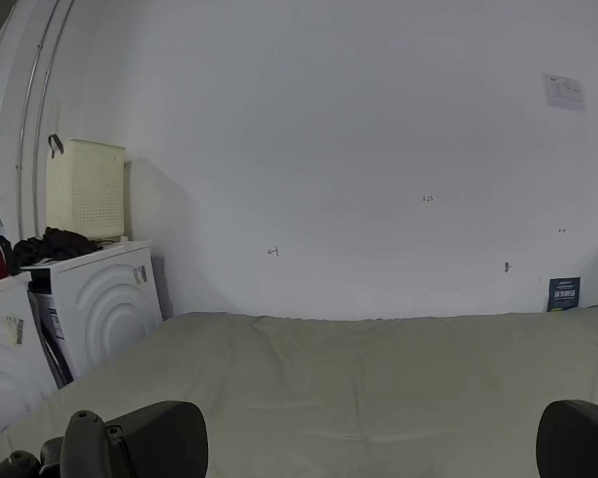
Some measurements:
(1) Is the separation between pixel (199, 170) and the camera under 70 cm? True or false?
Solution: False.
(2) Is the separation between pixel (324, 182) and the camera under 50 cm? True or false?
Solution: False.
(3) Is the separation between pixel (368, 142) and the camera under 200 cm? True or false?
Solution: True.
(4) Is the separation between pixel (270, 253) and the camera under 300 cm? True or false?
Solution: True.
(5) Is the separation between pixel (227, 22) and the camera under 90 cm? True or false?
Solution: False.
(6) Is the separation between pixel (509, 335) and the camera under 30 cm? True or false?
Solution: False.
